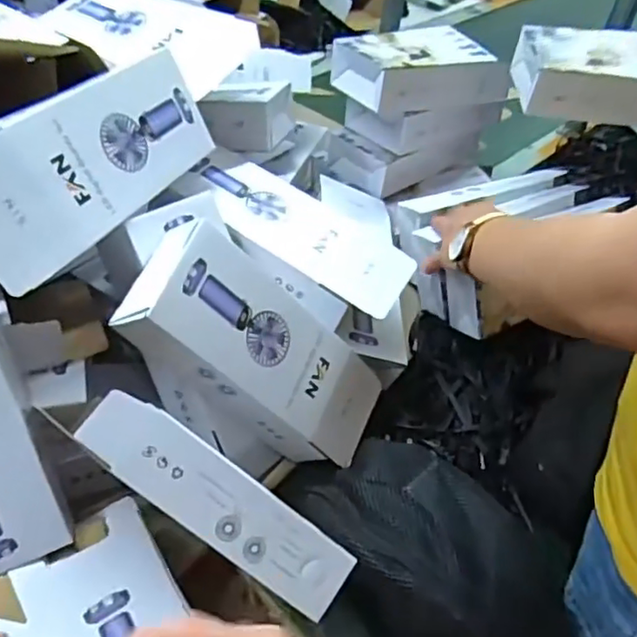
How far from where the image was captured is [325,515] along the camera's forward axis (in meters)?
0.533

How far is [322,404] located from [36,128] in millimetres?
311

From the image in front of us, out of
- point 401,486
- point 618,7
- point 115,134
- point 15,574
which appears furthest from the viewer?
point 618,7

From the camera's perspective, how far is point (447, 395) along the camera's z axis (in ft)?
2.177

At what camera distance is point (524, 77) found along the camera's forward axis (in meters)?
0.689

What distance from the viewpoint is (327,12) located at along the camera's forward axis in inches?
51.57

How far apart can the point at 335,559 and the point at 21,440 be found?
24.1cm

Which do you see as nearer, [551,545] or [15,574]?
[15,574]

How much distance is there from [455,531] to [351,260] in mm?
261

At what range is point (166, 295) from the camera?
0.442m

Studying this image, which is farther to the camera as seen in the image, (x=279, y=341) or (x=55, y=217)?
(x=279, y=341)

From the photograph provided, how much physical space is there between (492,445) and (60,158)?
0.474 meters

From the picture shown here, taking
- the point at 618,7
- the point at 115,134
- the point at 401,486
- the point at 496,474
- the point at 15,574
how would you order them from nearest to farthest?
the point at 15,574 → the point at 115,134 → the point at 401,486 → the point at 496,474 → the point at 618,7

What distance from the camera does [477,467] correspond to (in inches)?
24.55

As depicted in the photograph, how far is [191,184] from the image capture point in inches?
23.03

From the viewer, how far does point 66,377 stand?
509mm

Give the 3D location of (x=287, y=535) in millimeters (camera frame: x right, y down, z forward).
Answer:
(-22, 157, 447)

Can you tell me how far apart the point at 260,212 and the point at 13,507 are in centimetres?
32.9

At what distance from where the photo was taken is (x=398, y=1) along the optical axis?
1365mm

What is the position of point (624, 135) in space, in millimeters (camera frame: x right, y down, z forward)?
(577, -345, 1164)

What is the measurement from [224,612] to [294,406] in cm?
18.6

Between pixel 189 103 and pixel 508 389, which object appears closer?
pixel 189 103

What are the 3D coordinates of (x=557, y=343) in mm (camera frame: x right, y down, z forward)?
(250, 26, 646)
